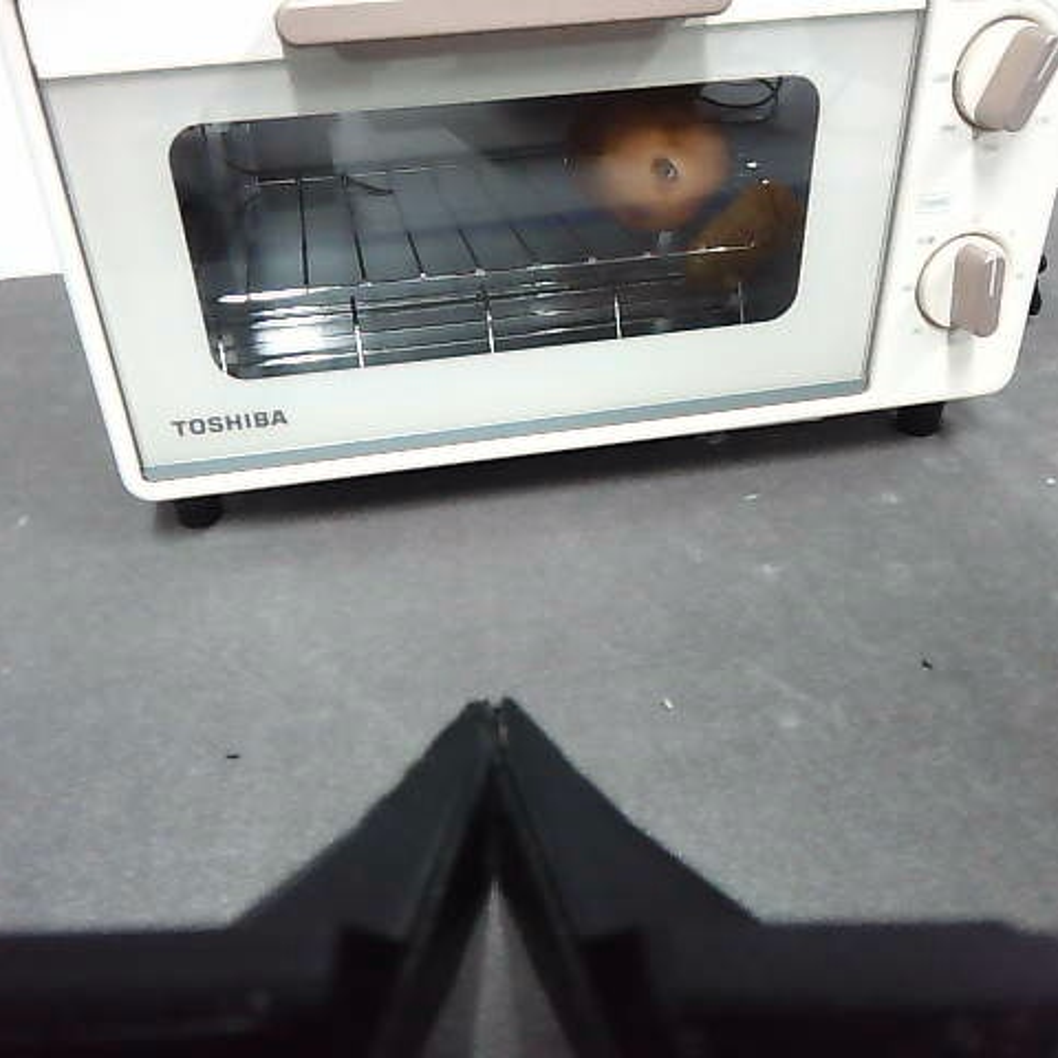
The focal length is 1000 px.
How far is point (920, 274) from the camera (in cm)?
38.2
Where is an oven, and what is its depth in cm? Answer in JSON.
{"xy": [697, 263], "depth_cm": 36.9}
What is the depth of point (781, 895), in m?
0.250
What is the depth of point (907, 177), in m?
0.360
